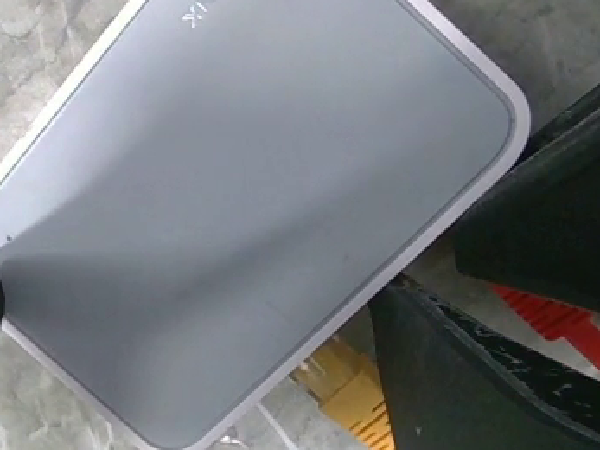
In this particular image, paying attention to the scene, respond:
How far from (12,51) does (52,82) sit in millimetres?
11

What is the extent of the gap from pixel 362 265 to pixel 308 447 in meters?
0.060

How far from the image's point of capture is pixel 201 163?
0.447 ft

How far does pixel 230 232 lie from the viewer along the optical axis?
5.50 inches

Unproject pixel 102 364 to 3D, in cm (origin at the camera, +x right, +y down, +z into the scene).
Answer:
(-4.0, 2.8, 15.0)

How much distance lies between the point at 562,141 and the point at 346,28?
0.129 feet

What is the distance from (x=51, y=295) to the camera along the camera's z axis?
14.6 cm

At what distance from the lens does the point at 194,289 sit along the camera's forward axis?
0.471ft

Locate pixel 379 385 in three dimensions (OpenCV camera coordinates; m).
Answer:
(0.016, 0.033, 0.159)

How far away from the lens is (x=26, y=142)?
0.138 meters

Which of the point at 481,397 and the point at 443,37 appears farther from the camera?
the point at 443,37

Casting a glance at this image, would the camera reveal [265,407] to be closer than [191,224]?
No

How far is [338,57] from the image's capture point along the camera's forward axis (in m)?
0.130

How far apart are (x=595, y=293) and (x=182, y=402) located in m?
0.080

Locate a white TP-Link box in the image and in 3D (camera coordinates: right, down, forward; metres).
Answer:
(246, 142), at (-0.010, -0.015, 0.135)

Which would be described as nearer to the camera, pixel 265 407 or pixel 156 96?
pixel 156 96

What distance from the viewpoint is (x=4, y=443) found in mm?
184

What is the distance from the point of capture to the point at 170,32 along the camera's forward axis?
0.130 m
